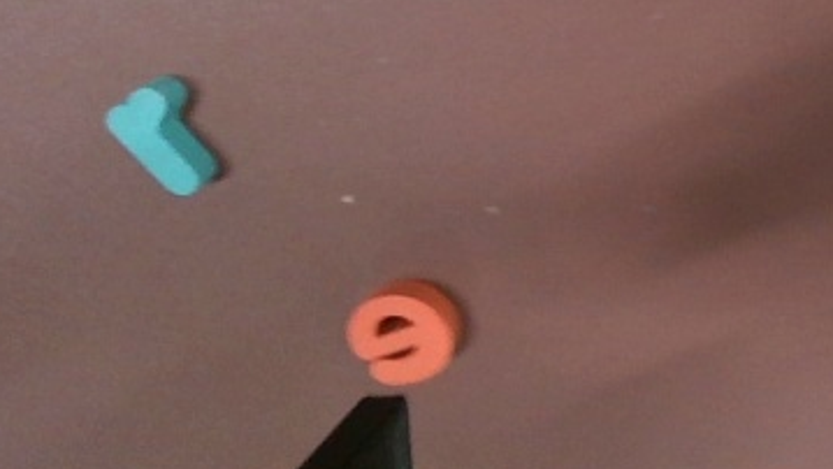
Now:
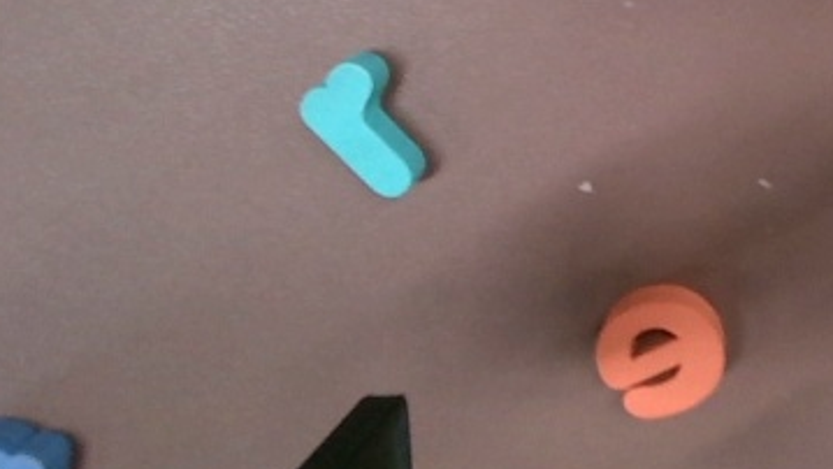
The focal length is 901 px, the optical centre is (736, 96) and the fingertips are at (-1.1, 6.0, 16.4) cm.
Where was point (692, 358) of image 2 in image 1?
[426, 341]
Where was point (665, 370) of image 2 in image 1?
[404, 348]
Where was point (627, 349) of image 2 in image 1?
[373, 330]
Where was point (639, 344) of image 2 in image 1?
[382, 327]
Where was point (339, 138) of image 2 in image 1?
[138, 146]
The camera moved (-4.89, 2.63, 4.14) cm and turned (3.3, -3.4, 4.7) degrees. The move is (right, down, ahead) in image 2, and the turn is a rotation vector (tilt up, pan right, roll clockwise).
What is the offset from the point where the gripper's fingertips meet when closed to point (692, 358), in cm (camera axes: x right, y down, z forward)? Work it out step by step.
In image 1: (426, 341)
Lens distortion: small
With the camera's turn undone = (426, 341) rotated by (-3.3, 3.4, -4.7) degrees = (503, 415)
Parallax in x = 503 - 692 = -189 px
Pixels from centre = 503 - 736 = -233 px
Depth = (focal length × move right - pixels from centre × move ahead) / parallax = (901 × (-4.89) - (-233) × 4.14) / (-189) = (-4405.89 - (-964.62)) / (-189) = -3441.27 / (-189) = 18.2 cm
Right of the camera = (x - centre x) × depth / focal length = (692 - 736) × 18.2 / 901 = -0.9 cm
Down from the camera = (y - centre y) × depth / focal length = (358 - 96) × 18.2 / 901 = 5.3 cm
From the fingertips = (right, down, depth) - fingertips = (-0.9, 5.3, 18.2) - (-1.1, 6.0, 16.4) = (0.2, -0.7, 1.8) cm
Between the fingers? no
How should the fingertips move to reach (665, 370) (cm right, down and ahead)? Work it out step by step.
In image 1: (404, 348)
Lens distortion: small
With the camera's turn undone = (404, 348) rotated by (-3.3, 3.4, -4.7) degrees = (482, 424)
Parallax in x = 482 - 665 = -183 px
Pixels from centre = 482 - 736 = -254 px
Depth = (focal length × move right - pixels from centre × move ahead) / parallax = (901 × (-4.89) - (-254) × 4.14) / (-183) = (-4405.89 - (-1051.56)) / (-183) = -3354.33 / (-183) = 18.3 cm
Right of the camera = (x - centre x) × depth / focal length = (665 - 736) × 18.3 / 901 = -1.4 cm
Down from the camera = (y - centre y) × depth / focal length = (370 - 96) × 18.3 / 901 = 5.6 cm
From the fingertips = (right, down, depth) - fingertips = (-1.4, 5.6, 18.3) - (-1.1, 6.0, 16.4) = (-0.3, -0.4, 1.9) cm
Between the fingers? no
